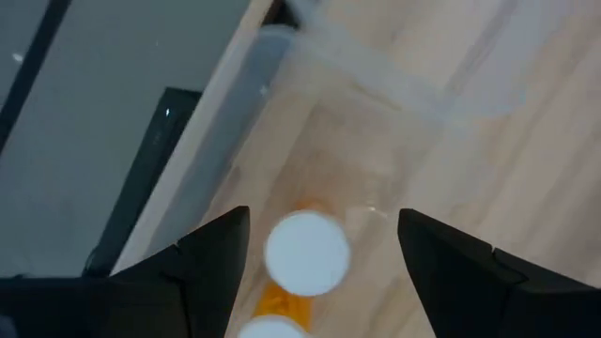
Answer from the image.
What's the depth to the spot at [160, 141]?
Its depth is about 0.225 m.
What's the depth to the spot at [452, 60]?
Its depth is about 0.211 m.
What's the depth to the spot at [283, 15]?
Its depth is about 0.216 m.
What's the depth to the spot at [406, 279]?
Its depth is about 0.221 m.
